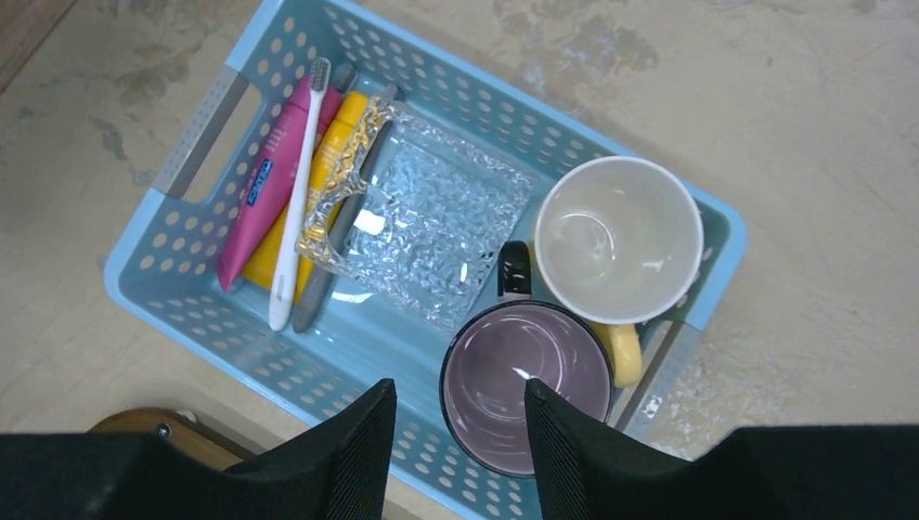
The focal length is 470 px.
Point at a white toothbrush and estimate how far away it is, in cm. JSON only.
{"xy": [288, 259], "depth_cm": 31.5}
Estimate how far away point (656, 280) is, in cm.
24.7
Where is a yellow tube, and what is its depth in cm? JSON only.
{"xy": [259, 268], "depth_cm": 32.4}
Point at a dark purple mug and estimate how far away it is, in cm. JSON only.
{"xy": [525, 340], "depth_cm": 26.0}
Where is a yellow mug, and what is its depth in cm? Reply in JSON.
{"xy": [617, 230], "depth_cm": 30.9}
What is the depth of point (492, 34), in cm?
34.3
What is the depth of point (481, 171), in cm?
33.3
